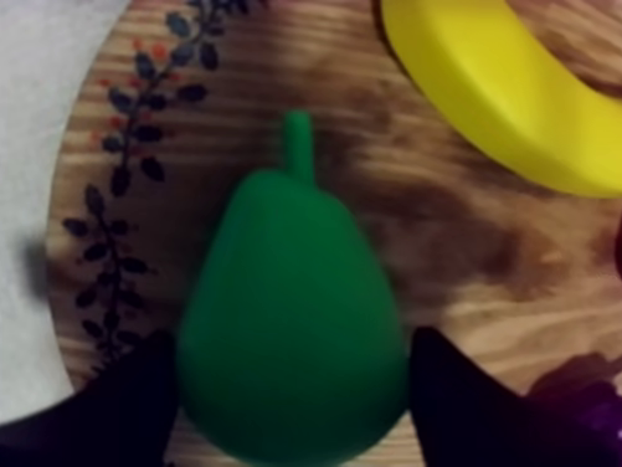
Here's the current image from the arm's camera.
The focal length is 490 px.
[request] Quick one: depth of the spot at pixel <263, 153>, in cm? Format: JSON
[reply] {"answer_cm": 13}
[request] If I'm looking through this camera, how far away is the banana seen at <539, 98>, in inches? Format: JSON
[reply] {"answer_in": 4}
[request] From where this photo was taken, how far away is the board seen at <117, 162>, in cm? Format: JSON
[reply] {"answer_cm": 12}
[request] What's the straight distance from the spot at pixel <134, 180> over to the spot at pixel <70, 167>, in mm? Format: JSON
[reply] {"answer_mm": 19}
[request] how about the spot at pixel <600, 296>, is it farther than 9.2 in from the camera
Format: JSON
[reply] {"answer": false}
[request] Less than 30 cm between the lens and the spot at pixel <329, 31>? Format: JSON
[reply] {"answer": true}
